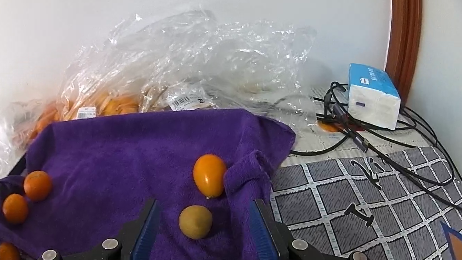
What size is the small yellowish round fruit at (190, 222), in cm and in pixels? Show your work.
Actual span ≈ 2.6 cm
Opposite edges: (178, 222), (212, 222)
Span in the image = 212 - 178 = 34 px
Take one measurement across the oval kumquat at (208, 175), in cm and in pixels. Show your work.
Actual span ≈ 3.9 cm
Opposite edges: (205, 196), (212, 154)
Span in the image = sqrt((212 - 205)^2 + (196 - 154)^2) = 43 px
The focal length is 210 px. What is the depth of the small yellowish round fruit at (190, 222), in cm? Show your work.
Depth = focal length * actual span / span in the image = 210 * 2.6 / 34 = 16.1 cm
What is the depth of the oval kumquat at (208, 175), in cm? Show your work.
Depth = focal length * actual span / span in the image = 210 * 3.9 / 43 = 19.0 cm
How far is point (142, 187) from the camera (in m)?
0.213
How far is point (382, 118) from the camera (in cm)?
23.3
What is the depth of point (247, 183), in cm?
16.3
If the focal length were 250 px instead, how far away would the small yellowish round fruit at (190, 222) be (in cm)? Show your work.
Depth = focal length * actual span / span in the image = 250 * 2.6 / 34 = 19.1 cm
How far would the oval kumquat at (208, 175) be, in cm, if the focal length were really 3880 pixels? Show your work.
Depth = focal length * actual span / span in the image = 3880 * 3.9 / 43 = 351.9 cm
